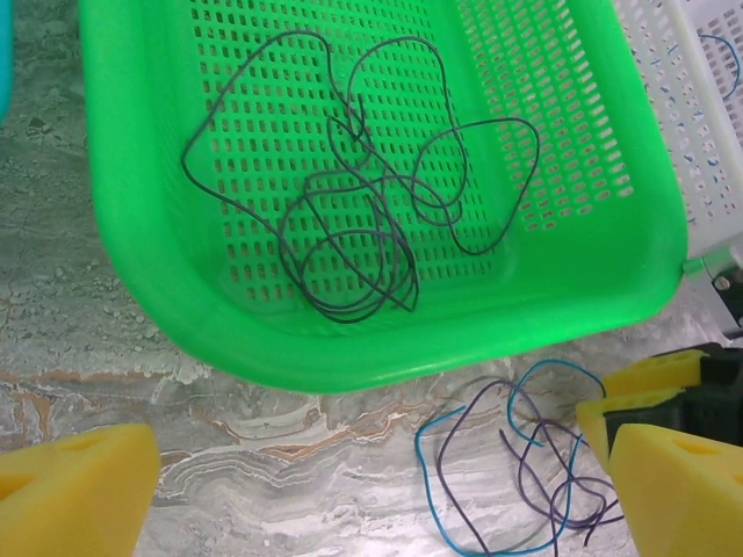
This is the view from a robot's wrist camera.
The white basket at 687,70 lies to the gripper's right.
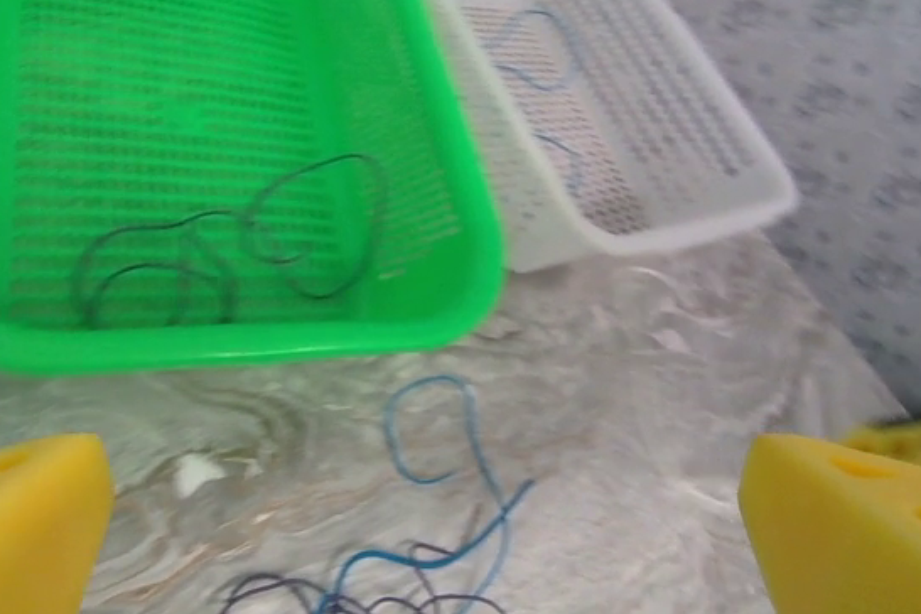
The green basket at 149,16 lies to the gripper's left.
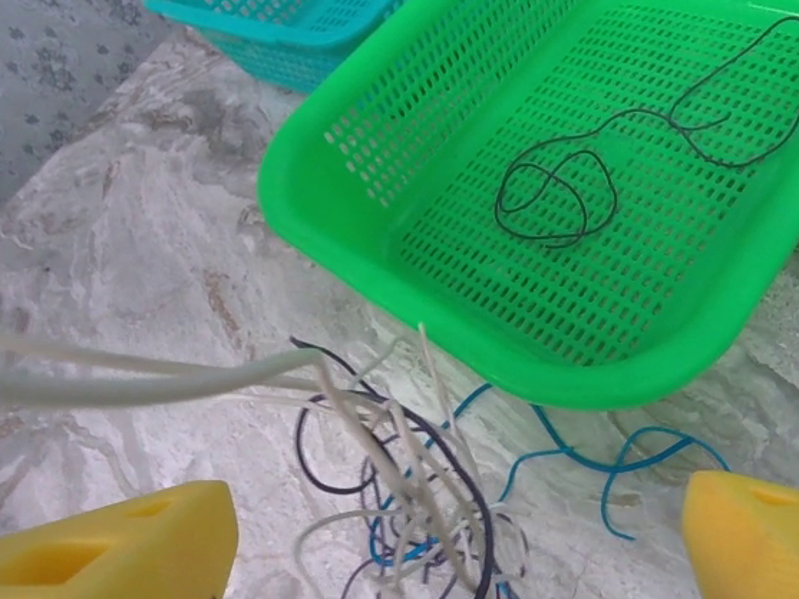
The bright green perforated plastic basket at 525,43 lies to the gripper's right.
